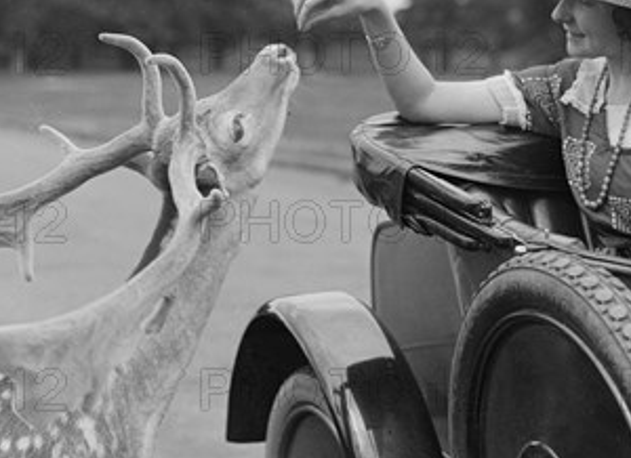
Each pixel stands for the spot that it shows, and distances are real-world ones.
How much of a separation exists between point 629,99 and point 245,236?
40.8 inches

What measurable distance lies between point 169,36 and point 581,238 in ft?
150

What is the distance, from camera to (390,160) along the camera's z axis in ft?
11.5

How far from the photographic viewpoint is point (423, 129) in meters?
3.80

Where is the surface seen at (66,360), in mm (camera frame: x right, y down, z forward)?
(-416, 220, 2382)

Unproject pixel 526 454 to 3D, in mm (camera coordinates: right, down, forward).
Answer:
(433, 464, 2861)

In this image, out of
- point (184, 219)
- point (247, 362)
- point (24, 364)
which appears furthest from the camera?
point (247, 362)

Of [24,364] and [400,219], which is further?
[400,219]

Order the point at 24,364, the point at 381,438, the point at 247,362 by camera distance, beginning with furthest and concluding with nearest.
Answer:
the point at 247,362 > the point at 381,438 > the point at 24,364

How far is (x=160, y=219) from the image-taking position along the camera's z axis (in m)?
3.10

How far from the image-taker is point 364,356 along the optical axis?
3.68 meters

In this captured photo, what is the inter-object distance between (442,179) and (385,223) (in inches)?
25.0

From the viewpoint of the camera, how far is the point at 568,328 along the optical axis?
2.59 metres

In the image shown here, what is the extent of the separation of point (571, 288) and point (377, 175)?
110 centimetres

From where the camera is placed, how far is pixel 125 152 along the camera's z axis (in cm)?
309

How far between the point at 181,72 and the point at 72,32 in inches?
1721

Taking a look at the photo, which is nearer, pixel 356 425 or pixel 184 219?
pixel 184 219

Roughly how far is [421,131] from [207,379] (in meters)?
4.04

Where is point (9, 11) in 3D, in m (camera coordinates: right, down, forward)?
(-9.69, -6.88, 46.14)

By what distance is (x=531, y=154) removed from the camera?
3764 millimetres

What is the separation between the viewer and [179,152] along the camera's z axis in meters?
3.04

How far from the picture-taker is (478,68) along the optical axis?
92.0 ft

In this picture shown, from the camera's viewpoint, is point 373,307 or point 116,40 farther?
point 373,307
